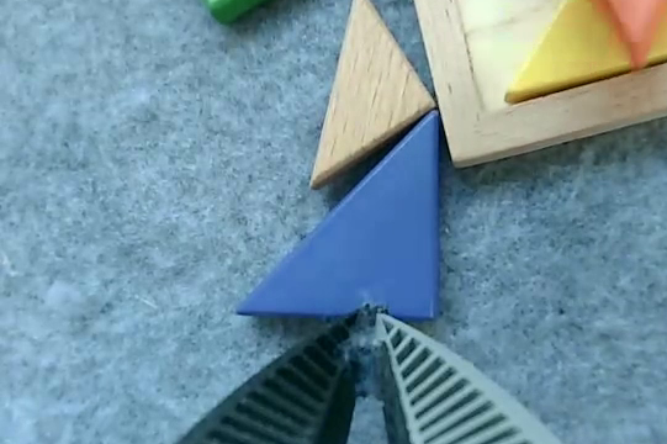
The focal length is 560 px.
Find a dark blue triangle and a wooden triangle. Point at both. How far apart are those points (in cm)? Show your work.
Dark blue triangle: at (370, 246), depth ≈ 12.2 cm
Wooden triangle: at (370, 85), depth ≈ 12.5 cm
Difference across the image ≈ 3.6 cm
Depth difference = 12.5 - 12.2 = 0.3 cm
Total distance = √(difference across the image² + depth difference²) = √(3.6² + 0.3²) = 3.6 cm
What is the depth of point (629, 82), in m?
0.12
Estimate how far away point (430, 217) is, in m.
0.12
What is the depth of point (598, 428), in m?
0.12
